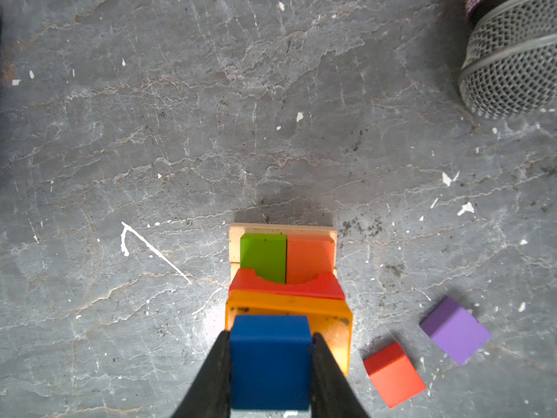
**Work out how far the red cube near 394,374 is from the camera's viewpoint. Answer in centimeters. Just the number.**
16.8

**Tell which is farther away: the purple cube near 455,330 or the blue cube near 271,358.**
purple cube

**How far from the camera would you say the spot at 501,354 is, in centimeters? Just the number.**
17.9

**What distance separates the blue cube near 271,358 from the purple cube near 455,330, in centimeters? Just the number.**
15.0

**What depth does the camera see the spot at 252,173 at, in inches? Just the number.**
6.8

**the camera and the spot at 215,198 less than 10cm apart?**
no

